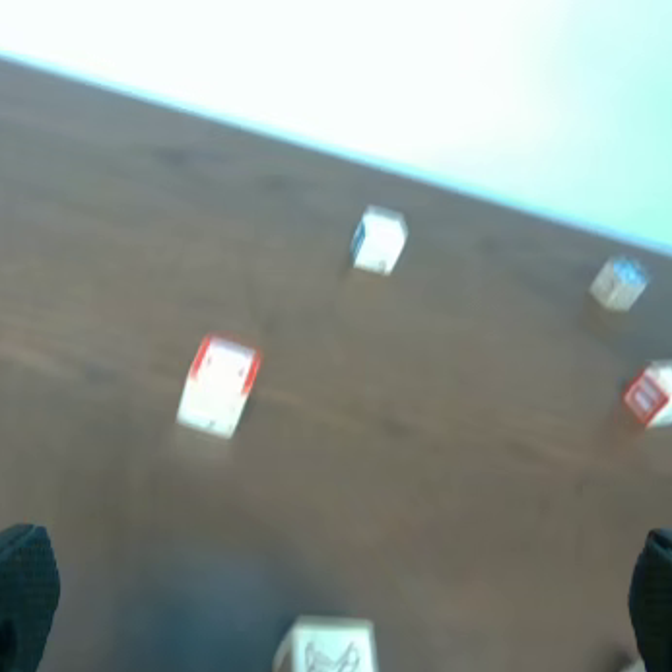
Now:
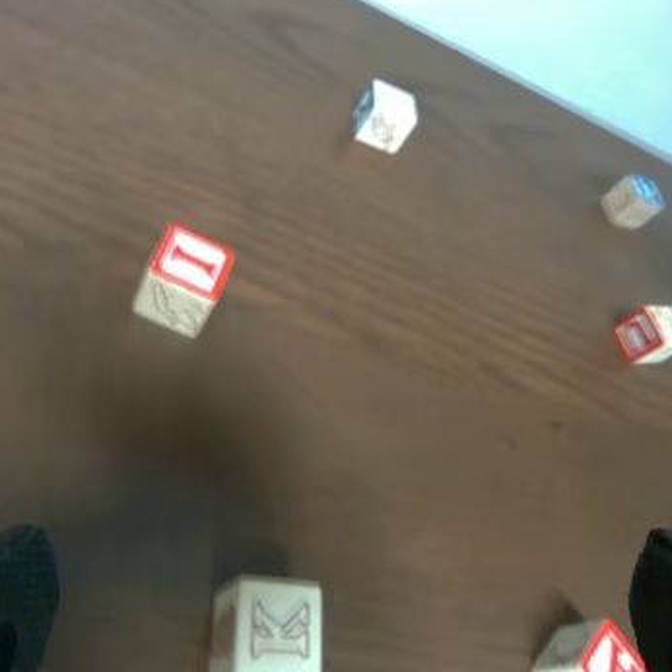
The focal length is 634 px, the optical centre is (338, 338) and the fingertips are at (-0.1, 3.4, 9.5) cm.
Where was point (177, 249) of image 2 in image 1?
[210, 359]
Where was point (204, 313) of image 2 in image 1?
[237, 414]
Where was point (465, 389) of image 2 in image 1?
[486, 462]
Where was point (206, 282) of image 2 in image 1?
[237, 384]
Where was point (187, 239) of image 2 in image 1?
[218, 350]
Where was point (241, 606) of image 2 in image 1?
[296, 651]
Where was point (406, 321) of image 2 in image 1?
[421, 408]
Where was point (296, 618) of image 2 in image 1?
[345, 658]
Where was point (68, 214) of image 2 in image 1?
[118, 349]
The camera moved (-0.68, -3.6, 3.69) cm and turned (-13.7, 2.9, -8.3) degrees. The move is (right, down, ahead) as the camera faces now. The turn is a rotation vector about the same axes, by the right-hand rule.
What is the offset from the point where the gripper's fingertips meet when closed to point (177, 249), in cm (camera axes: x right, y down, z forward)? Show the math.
Same point in image 1: (210, 359)
Lens distortion: small
Corrected for the turn = (210, 359) rotated by (13.7, -2.9, 8.3) degrees = (182, 183)
Disparity in y = 183 - 249 = -66 px
Pixels from centre = 183 - 338 = -155 px
Depth = (focal length × move down - pixels from centre × move ahead) / disparity = (634 × (-3.6) - (-155) × 3.69) / (-66) = (-2282.4 - (-571.95)) / (-66) = -1710.45 / (-66) = 25.9 cm
Right of the camera = (x - centre x) × depth / focal length = (177 - 338) × 25.9 / 634 = -6.6 cm
Down from the camera = (y - centre y) × depth / focal length = (249 - 338) × 25.9 / 634 = -3.6 cm
Offset = (right, down, depth) - fingertips = (-6.6, -3.6, 25.9) - (-0.1, 3.4, 9.5) = (-6.5, -7.0, 16.4) cm
Between the fingers? no
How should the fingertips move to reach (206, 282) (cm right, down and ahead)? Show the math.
Same point in image 1: (237, 384)
Lens distortion: small
Corrected for the turn = (237, 384) rotated by (13.7, -2.9, 8.3) degrees = (208, 214)
Disparity in y = 214 - 282 = -68 px
Pixels from centre = 214 - 338 = -124 px
Depth = (focal length × move down - pixels from centre × move ahead) / disparity = (634 × (-3.6) - (-124) × 3.69) / (-68) = (-2282.4 - (-457.56)) / (-68) = -1824.84 / (-68) = 26.8 cm
Right of the camera = (x - centre x) × depth / focal length = (206 - 338) × 26.8 / 634 = -5.6 cm
Down from the camera = (y - centre y) × depth / focal length = (282 - 338) × 26.8 / 634 = -2.4 cm
Offset = (right, down, depth) - fingertips = (-5.6, -2.4, 26.8) - (-0.1, 3.4, 9.5) = (-5.5, -5.8, 17.3) cm
Between the fingers? no
